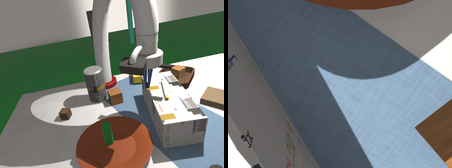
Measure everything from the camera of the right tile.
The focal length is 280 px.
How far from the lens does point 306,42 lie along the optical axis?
7.11 inches

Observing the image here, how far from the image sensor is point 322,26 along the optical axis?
0.179m

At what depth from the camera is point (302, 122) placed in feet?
0.651

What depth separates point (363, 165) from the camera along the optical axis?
217 mm

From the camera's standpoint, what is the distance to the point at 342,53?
18.7 cm

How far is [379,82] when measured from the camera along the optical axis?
0.648 ft

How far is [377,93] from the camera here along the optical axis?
0.656 ft

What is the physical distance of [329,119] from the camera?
0.659 feet

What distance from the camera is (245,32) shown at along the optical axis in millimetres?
172

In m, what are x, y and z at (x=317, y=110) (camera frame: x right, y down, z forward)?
(-0.016, 0.018, 0.197)
